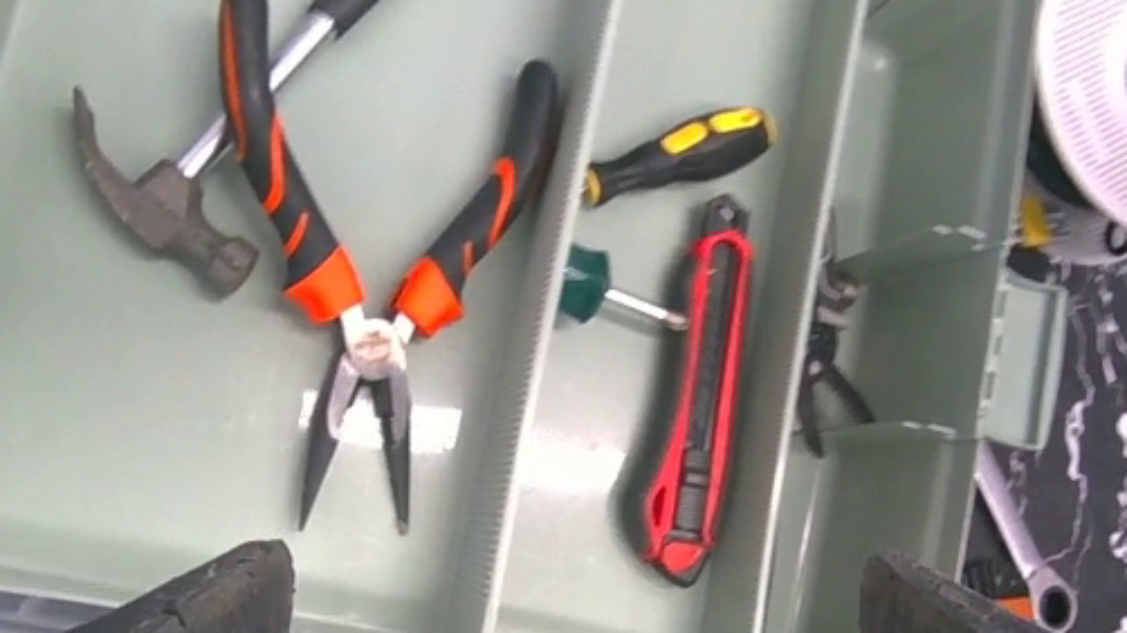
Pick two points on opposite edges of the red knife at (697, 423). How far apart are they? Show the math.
True size ≈ 15.7 cm
Edge pixels: (669, 580), (738, 205)
Apparent size = √((738 − 669)² + (580 − 205)²) = 381 px
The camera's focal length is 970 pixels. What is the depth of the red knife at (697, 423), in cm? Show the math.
Depth = focal length × true size ÷ apparent size = 970 × 15.7 ÷ 381 = 40.0 cm
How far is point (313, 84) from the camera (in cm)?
29.2
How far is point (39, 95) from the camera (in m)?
0.27
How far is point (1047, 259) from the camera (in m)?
0.65
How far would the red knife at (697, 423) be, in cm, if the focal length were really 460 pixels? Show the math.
Depth = focal length × true size ÷ apparent size = 460 × 15.7 ÷ 381 = 19.0 cm
